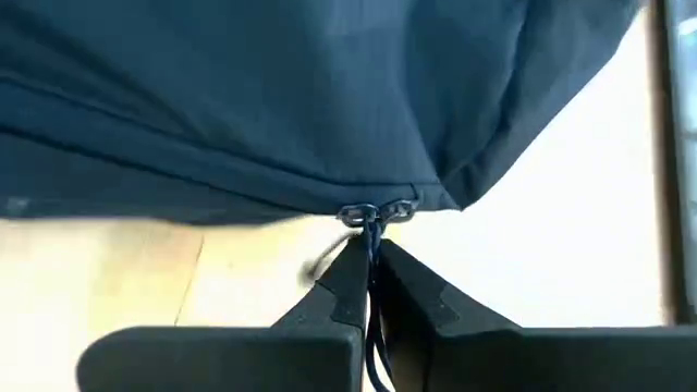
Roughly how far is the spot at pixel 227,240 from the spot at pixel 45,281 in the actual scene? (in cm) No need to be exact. Just about 7 centimeters.
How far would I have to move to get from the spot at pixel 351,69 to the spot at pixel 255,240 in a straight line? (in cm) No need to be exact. About 10 centimeters apart.
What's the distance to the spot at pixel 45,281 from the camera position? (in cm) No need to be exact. Around 14 centimeters.
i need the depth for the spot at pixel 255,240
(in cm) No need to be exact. About 18 centimeters from the camera.
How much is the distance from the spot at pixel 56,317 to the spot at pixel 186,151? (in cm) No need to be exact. I get 9 centimeters.
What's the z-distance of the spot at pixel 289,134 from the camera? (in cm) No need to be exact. Depth: 13 centimeters.
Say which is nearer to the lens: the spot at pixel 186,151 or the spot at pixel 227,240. It looks like the spot at pixel 186,151 is nearer.
